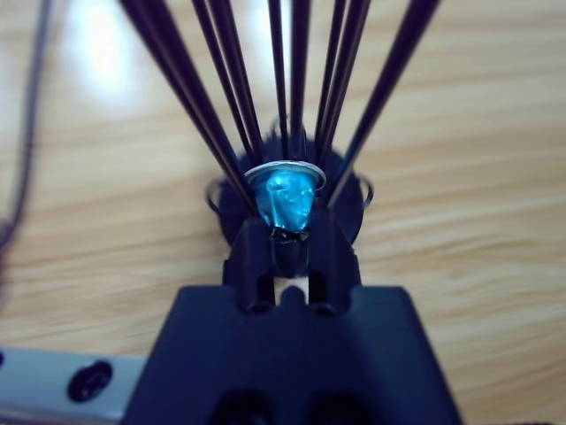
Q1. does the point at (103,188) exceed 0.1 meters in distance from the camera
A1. yep

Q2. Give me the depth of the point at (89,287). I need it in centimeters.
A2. 19.0 centimeters

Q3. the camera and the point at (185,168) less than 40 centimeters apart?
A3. yep

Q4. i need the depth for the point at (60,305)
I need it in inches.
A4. 7.4 inches

